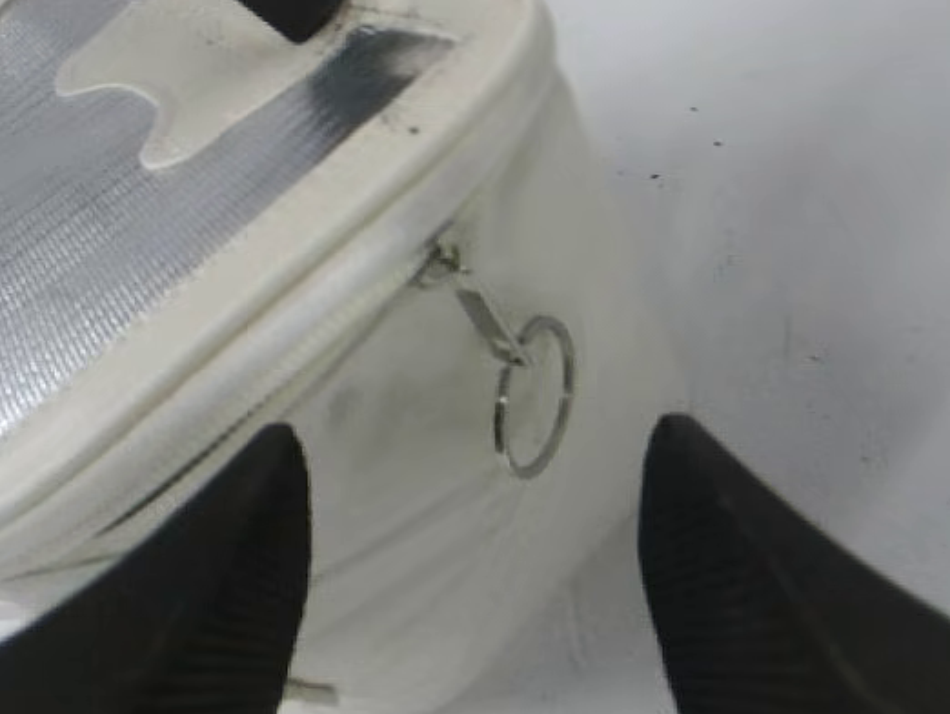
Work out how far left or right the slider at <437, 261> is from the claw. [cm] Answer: 0.6 cm to the left
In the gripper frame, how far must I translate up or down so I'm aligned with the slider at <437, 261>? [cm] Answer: 1.7 cm up
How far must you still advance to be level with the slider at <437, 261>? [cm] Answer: 4.2 cm
